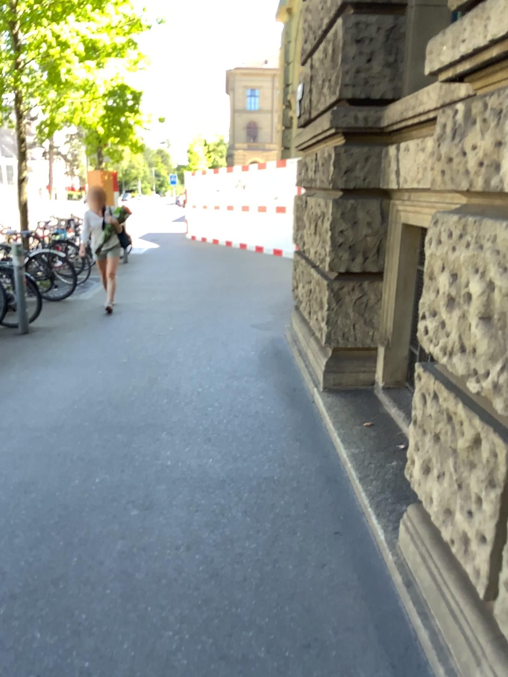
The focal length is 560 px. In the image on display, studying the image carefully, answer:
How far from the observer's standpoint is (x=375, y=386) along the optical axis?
11.9 ft

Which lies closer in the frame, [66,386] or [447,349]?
[447,349]

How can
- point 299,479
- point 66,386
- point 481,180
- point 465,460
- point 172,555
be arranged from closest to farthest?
point 481,180, point 465,460, point 172,555, point 299,479, point 66,386

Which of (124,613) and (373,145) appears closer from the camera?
(124,613)

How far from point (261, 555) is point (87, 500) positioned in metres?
0.92

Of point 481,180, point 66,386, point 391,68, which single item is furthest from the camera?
point 66,386

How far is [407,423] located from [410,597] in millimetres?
1389

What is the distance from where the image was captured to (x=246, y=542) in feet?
7.54

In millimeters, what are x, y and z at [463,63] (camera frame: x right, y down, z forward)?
(553, -727, 1484)

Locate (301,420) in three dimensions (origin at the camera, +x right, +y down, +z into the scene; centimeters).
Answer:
(29, 53, 349)

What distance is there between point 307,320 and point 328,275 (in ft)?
3.52

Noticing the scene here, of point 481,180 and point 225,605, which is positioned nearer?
point 481,180

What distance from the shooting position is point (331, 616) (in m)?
1.89

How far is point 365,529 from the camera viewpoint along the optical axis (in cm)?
236

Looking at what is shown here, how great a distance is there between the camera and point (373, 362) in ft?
12.3

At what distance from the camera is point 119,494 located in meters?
2.67

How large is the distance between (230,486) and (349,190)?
6.25ft

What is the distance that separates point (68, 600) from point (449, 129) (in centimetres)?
200

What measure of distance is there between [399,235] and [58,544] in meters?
2.47

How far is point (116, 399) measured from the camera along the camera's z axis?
3.91 meters

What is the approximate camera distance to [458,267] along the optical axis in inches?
60.9

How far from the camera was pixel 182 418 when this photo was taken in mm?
3572

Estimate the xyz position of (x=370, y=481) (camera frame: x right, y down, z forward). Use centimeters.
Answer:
(54, 68, 261)
